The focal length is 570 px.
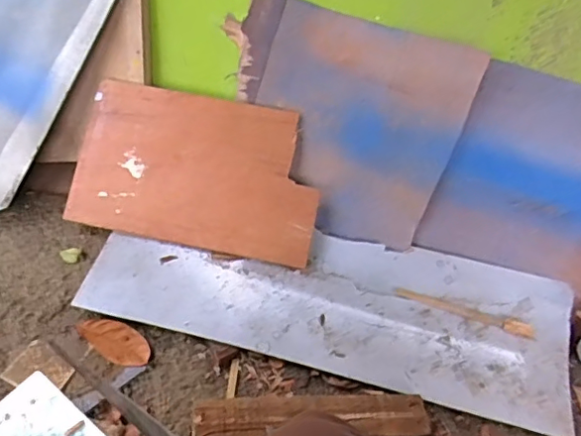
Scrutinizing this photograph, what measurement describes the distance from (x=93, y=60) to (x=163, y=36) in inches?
5.98

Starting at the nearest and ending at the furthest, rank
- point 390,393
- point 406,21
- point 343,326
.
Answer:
point 390,393
point 343,326
point 406,21

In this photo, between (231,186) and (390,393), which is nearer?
(390,393)

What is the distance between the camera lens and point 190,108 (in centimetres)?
112.7

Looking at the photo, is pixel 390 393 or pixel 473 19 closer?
pixel 390 393

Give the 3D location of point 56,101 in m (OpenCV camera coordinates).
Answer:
(-0.464, -0.231, 1.110)

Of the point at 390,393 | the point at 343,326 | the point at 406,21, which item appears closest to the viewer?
the point at 390,393

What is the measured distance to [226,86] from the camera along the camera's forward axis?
1.155 m

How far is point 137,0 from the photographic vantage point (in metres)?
1.142

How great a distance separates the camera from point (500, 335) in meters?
1.038

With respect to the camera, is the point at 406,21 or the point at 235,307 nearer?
the point at 235,307

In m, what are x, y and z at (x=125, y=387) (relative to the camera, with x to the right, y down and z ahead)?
(-0.282, 0.290, 0.955)

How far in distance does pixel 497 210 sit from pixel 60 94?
874 mm

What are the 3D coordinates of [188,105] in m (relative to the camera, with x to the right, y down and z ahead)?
(-0.204, -0.225, 1.129)

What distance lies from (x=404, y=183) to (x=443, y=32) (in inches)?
12.11

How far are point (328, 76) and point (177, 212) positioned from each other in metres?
0.391

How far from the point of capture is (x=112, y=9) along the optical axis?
1133 mm

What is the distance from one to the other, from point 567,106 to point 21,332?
1062 millimetres

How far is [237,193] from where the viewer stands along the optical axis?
3.567 ft

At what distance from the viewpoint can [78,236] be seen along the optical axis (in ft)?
3.708

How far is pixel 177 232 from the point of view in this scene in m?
1.094

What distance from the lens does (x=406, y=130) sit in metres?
1.070

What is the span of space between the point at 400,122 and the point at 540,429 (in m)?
0.587
